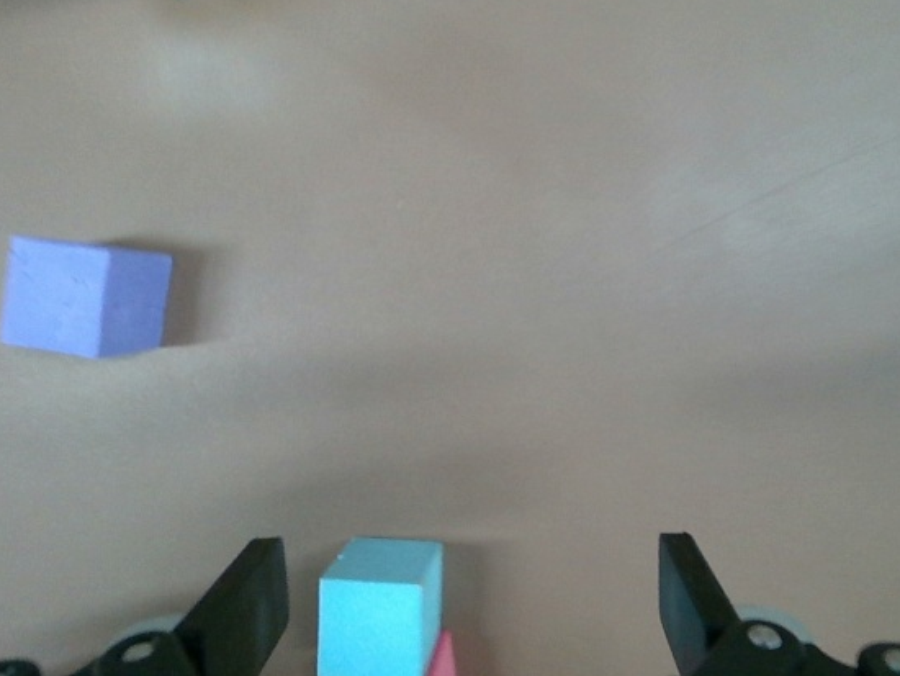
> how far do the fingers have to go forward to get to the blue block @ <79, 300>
19.7 cm.
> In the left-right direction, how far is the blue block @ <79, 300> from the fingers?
Left by 23.4 cm.
